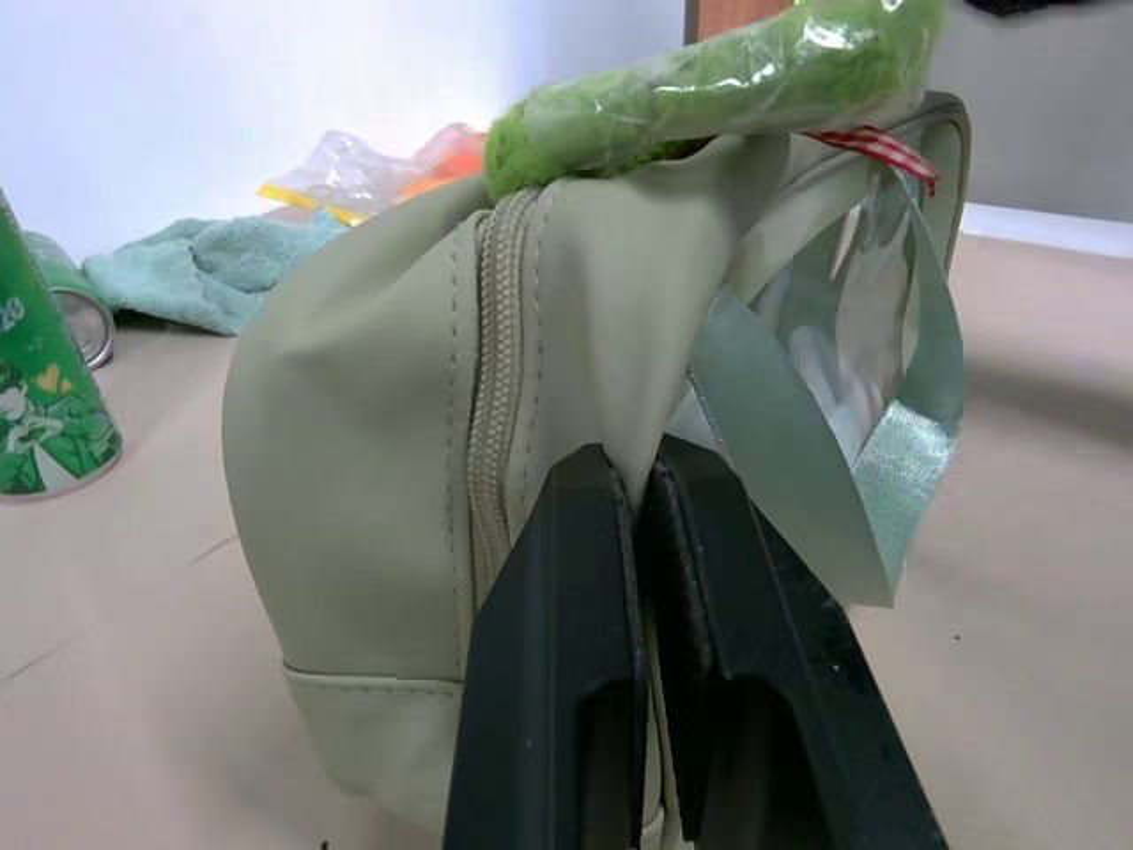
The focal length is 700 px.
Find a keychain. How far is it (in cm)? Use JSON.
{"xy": [707, 89], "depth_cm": 10.0}
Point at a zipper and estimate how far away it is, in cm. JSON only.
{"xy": [498, 388], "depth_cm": 10.7}
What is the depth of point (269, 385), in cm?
11.7
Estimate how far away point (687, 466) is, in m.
0.08
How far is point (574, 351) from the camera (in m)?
0.10
